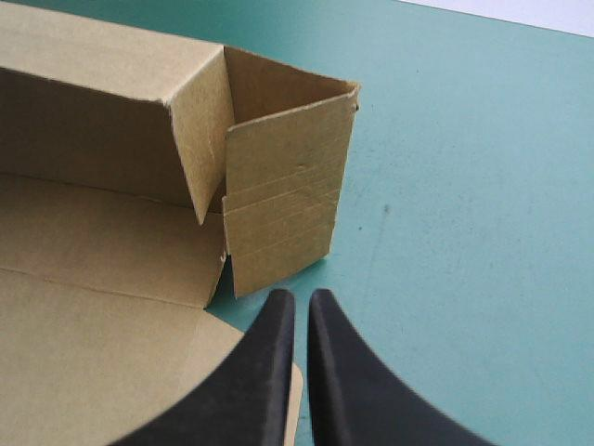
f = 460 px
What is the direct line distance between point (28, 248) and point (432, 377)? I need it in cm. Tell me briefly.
Close to 37.8 cm.
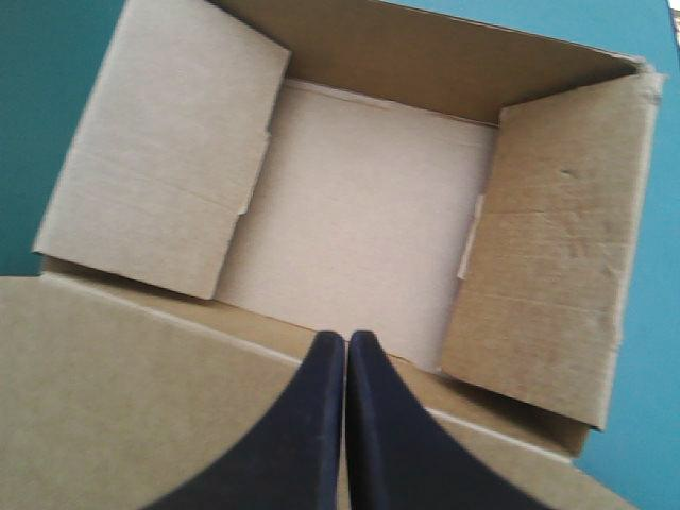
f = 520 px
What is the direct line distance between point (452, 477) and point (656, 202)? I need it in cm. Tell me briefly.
Close to 36.1 cm.
